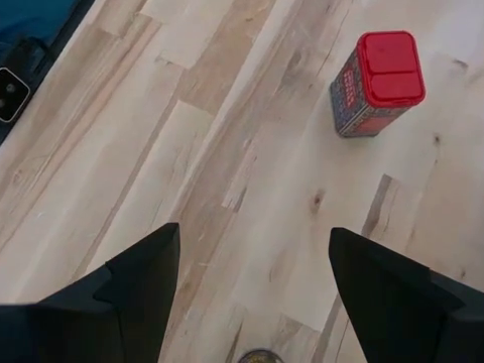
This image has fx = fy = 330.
Width-wise, the lid at (389, 61) comes in at 4.5 centimeters.
The scene depth at the lid at (389, 61) is 26.2 centimeters.
